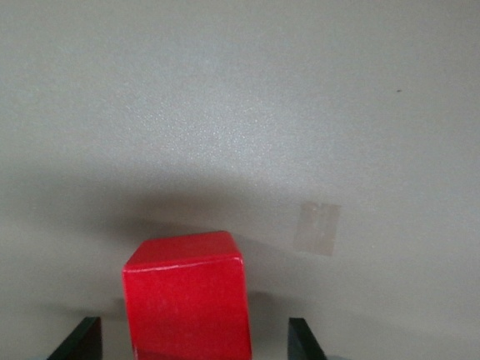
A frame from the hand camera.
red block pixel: (187,304)
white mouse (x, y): Not in view
